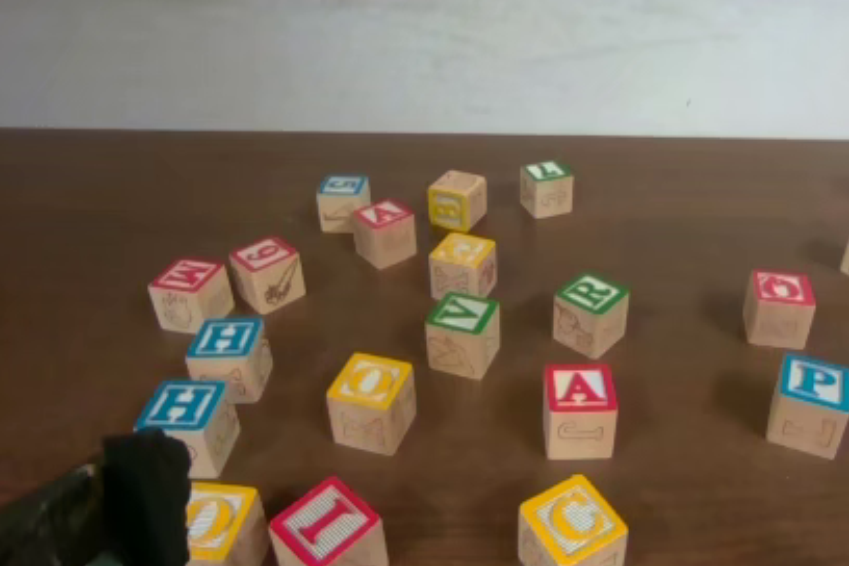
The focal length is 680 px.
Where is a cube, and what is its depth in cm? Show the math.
Pixel: (369, 396)
Edge pixels: (361, 449), (381, 357)
Span in the image = sqrt((381 - 361)^2 + (449 - 357)^2) = 94 px
Physical span ≈ 4.1 cm
Depth = focal length * physical span / span in the image = 680 * 4.1 / 94 = 29.7 cm
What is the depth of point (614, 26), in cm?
57.4
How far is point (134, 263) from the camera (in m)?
0.439
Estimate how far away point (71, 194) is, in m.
0.521
